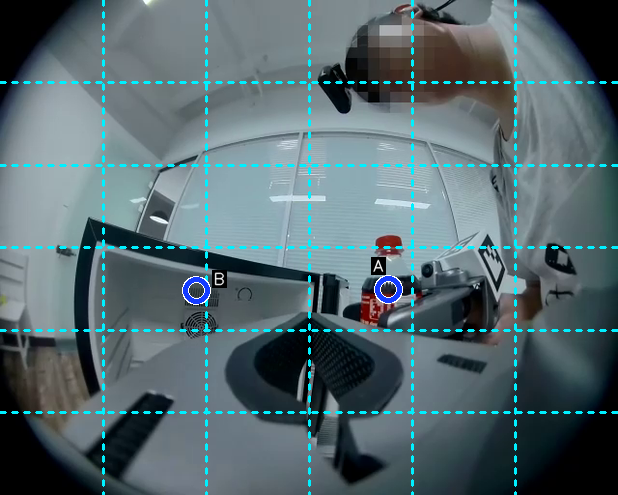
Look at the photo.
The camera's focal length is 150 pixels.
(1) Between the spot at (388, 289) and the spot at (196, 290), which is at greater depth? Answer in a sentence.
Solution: Between the spot at (388, 289) and the spot at (196, 290), the greater distance from the camera belongs to the spot at (196, 290).
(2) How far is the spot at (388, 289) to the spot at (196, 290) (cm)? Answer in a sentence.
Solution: Taking depth into account, the spot at (388, 289) and the spot at (196, 290) are 40.9 cm apart.
